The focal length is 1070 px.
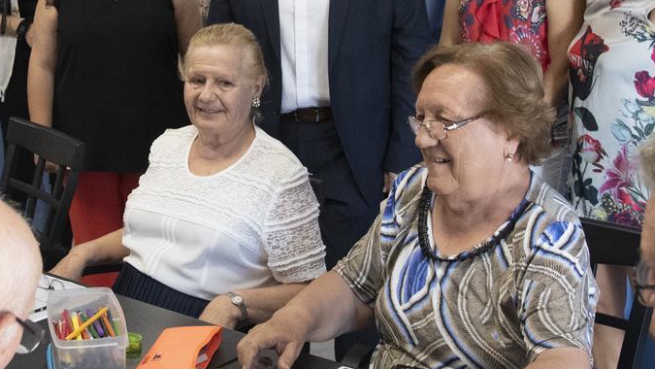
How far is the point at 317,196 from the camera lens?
2658 millimetres

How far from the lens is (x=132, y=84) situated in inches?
139

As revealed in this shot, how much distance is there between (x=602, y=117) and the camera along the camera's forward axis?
2917mm

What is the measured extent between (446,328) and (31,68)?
2185mm

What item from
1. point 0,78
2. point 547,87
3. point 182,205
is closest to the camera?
point 182,205

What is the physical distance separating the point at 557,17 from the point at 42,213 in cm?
284

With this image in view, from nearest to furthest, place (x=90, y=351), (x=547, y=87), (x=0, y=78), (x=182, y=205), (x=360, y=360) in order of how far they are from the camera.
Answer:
(x=90, y=351), (x=360, y=360), (x=182, y=205), (x=547, y=87), (x=0, y=78)

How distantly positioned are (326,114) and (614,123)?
830 mm

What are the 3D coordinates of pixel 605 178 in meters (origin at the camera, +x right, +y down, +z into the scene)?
(0.75, -0.02, 2.96)

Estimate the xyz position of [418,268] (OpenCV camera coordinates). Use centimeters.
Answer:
(17, 16, 206)

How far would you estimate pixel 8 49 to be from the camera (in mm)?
4187

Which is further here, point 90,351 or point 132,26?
point 132,26

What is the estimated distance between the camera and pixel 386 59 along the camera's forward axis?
10.6 feet

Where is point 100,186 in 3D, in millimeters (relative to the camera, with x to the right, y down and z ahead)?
(-766, 9, 3552)

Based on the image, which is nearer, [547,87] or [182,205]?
[182,205]

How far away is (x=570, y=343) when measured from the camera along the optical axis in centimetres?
182

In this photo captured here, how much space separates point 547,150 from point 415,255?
0.32m

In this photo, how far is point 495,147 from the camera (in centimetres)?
200

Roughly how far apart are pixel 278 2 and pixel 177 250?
1.01 meters

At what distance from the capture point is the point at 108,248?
2.76 meters

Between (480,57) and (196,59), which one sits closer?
(480,57)

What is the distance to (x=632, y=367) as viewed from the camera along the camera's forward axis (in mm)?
2151

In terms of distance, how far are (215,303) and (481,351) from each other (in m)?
0.61
